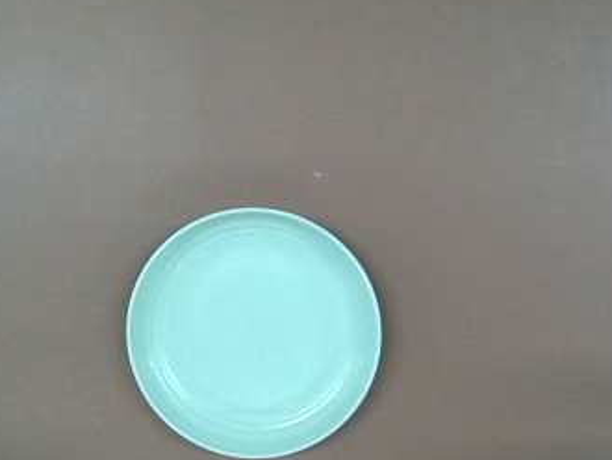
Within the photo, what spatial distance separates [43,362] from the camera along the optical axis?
0.59 metres

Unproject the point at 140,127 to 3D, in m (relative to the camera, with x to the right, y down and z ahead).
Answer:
(-0.130, -0.080, 0.577)

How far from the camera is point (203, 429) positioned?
570 millimetres

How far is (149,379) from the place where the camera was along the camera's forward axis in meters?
0.56

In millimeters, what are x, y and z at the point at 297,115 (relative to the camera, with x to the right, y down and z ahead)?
(-6, -88, 573)

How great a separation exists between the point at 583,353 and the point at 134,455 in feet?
1.25

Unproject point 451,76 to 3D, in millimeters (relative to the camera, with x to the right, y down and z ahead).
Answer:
(113, -117, 568)

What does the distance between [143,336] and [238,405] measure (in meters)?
0.09

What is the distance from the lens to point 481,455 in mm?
576

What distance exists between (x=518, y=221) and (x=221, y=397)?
277 millimetres

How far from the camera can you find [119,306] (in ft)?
1.91

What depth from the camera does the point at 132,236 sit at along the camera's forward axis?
580 mm

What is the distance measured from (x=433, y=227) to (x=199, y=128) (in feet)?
0.66

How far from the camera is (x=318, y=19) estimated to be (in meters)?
0.57

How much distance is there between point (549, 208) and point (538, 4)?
0.16 meters

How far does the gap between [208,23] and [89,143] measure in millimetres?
132

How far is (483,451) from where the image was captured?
575mm

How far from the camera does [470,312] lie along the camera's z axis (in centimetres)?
57.3
